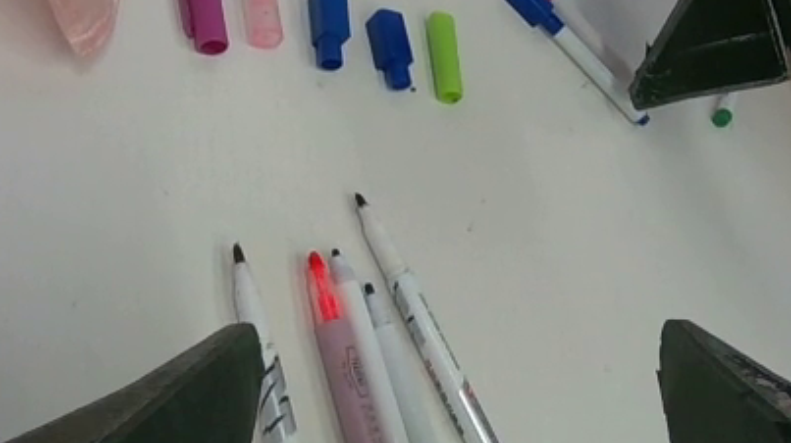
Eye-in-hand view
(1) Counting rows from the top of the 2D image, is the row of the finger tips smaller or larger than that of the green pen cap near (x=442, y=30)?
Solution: larger
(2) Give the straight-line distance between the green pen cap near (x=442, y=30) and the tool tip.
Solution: 22.4 centimeters
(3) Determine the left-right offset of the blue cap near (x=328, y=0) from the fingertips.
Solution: 5.2 centimeters left
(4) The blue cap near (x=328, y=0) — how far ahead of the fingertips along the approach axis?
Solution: 18.6 centimeters
